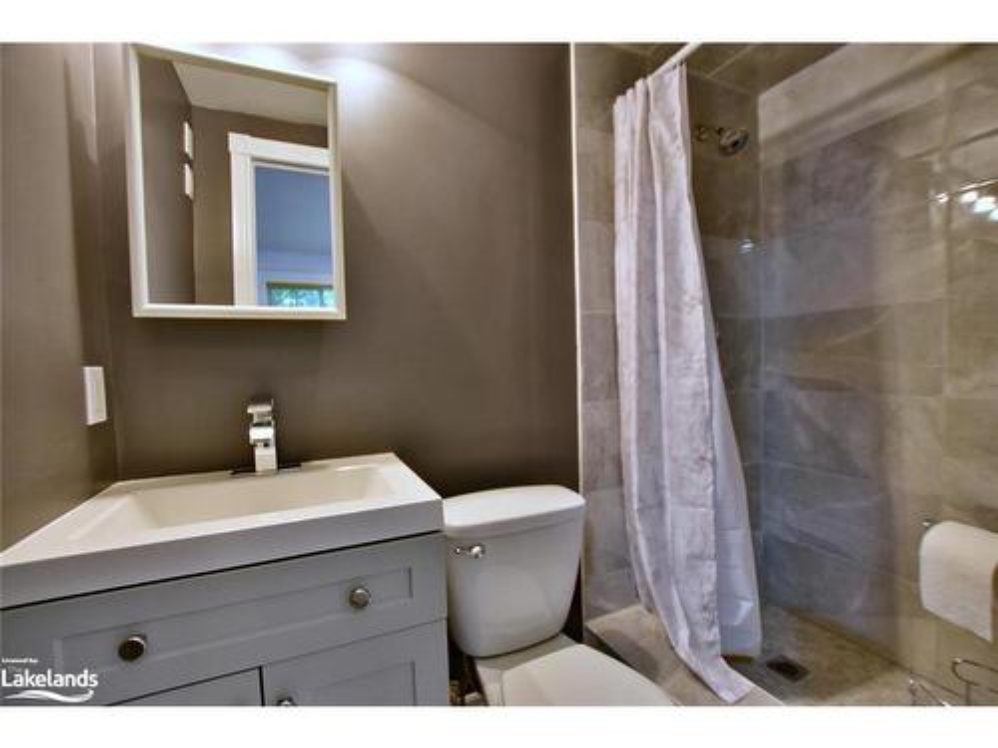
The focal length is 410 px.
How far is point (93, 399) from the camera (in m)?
0.86
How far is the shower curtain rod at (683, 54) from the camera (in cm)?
115.4
